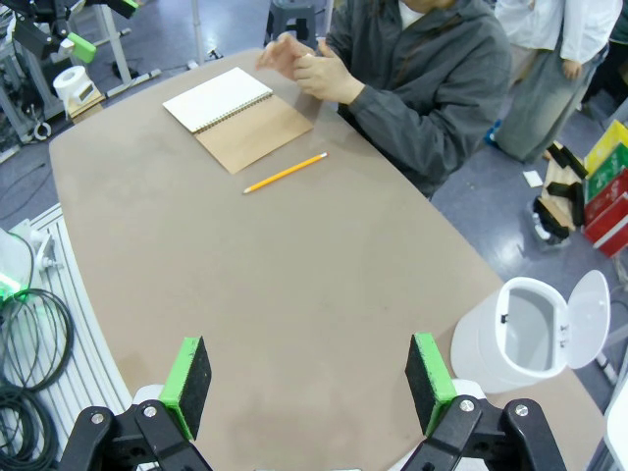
From the camera's point of view, is the point at 115,267 more than 100 centimetres away?
no
I want to know how far the point at 262,422 is from the camera. (in cm) No need to be exact. Reply in plain English.
The point at 262,422 is at a depth of 44 centimetres.
Is it the case that the point at 618,250 is closer to the camera than the point at 442,424?
no
Can you tell me whether the point at 544,234 or the point at 101,67 is closer to the camera? Reply in plain English.
Depth-wise, of the point at 544,234 and the point at 101,67, the nearer is the point at 544,234.
In three-dimensional space, how far apart are the point at 442,424 and the point at 618,250 in cm? No need to be exact. Reply in plain English.
In the real scene, the point at 442,424 and the point at 618,250 are separated by 245 centimetres, point to point.
How far is the point at 292,13 from me, looking through this camera in cm? No need to be exact. Reply in plain English.
The distance from the camera to the point at 292,13 is 188 centimetres.
Now find how far the point at 544,234 is from the point at 292,13. (in cm) No need to be exact. Reply in plain English.
The Euclidean distance from the point at 292,13 to the point at 544,234 measures 195 centimetres.
Please determine how far apart the point at 101,67 and the point at 262,422 are. (in cm) No need to be exact. Reply in plain English.
From the point at 101,67 to the point at 262,422 it is 290 centimetres.
